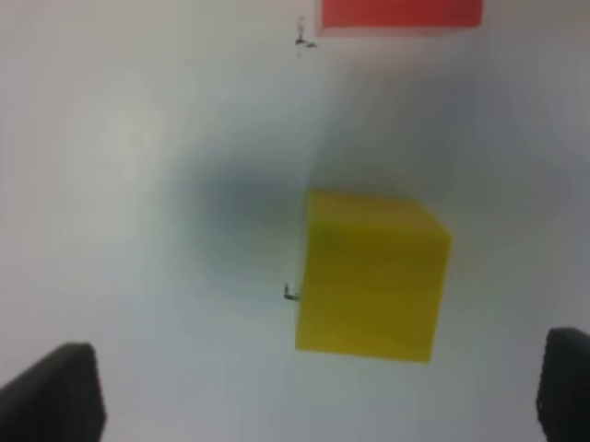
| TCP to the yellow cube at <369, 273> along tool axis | 37 millimetres. |
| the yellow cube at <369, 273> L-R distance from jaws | Right 16 millimetres. |
